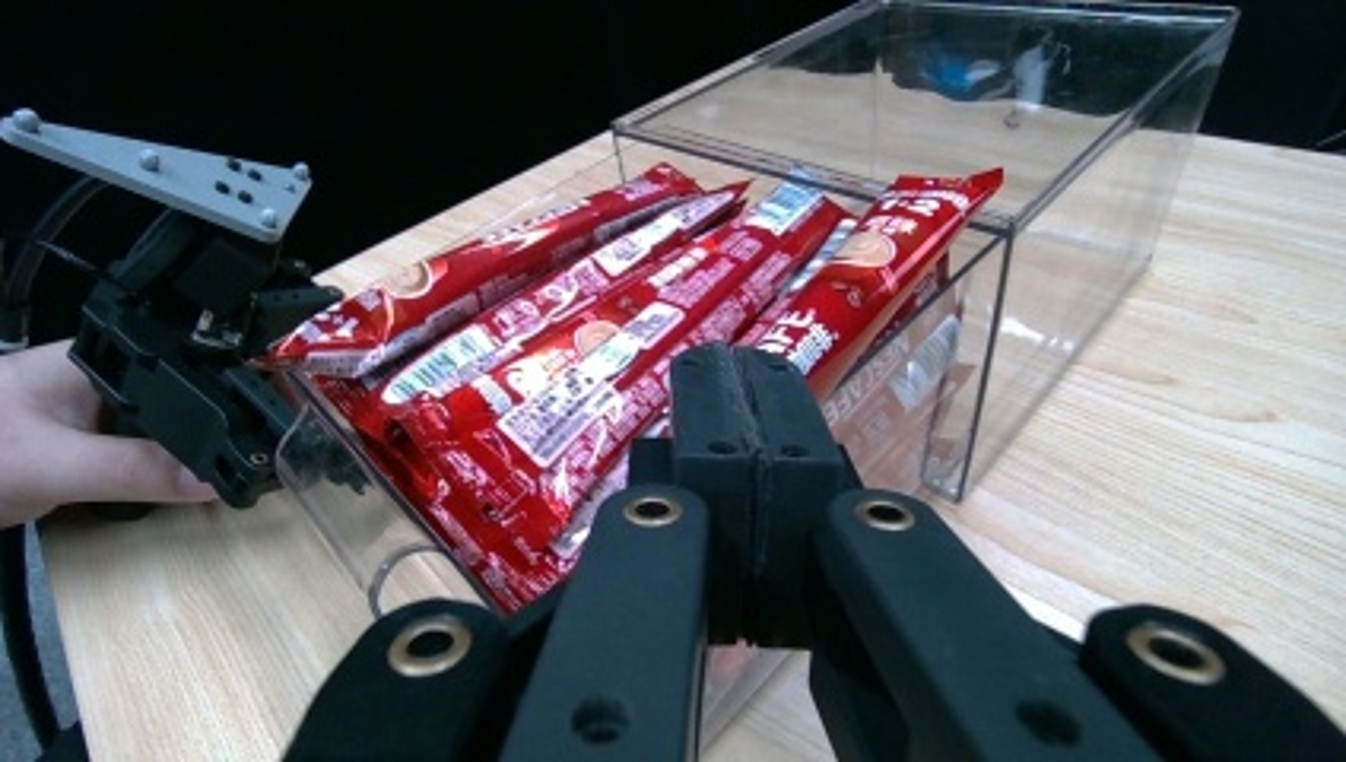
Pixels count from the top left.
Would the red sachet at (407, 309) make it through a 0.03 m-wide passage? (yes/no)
yes
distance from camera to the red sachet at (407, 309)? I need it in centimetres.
approx. 19.2 cm
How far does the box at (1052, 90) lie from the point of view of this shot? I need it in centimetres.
approx. 30.9 cm
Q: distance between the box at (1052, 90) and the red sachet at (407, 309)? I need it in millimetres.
approx. 294 mm
